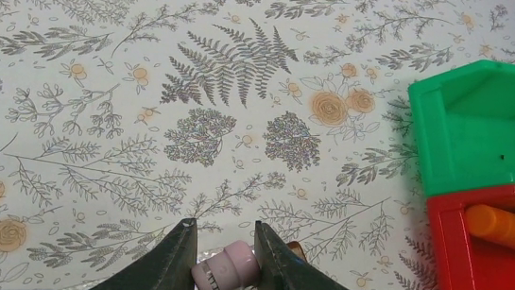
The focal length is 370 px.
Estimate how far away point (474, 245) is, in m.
0.352
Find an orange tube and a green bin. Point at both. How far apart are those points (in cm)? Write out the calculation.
Orange tube: pixel (492, 224), depth ≈ 30.5 cm
Green bin: pixel (475, 110), depth ≈ 40.2 cm
Gap in the image plane ≈ 12.5 cm
Depth gap = 40.2 − 30.5 = 9.7 cm
Total distance = √(gap in the image plane² + depth gap²) = √(12.5² + 9.7²) = 15.8 cm
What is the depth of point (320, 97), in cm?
38.7
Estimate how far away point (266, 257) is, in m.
0.107
